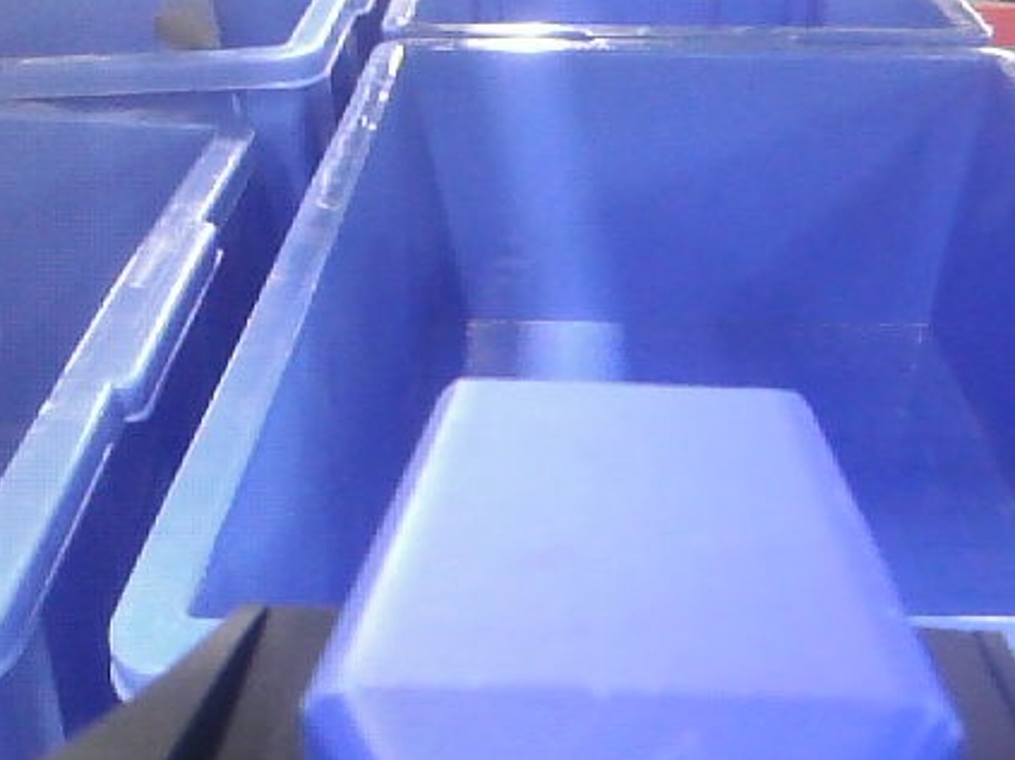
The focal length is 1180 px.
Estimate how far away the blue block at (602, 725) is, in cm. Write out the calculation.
Actual size ≈ 4.0 cm
Opposite edges: (305, 725), (958, 725)
Size in the image = 958 − 305 = 653 px
Distance from the camera = focal length × actual size ÷ size in the image = 1180 × 4.0 ÷ 653 = 7.2 cm
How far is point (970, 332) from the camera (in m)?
0.660
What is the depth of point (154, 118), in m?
0.565
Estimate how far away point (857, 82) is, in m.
0.661
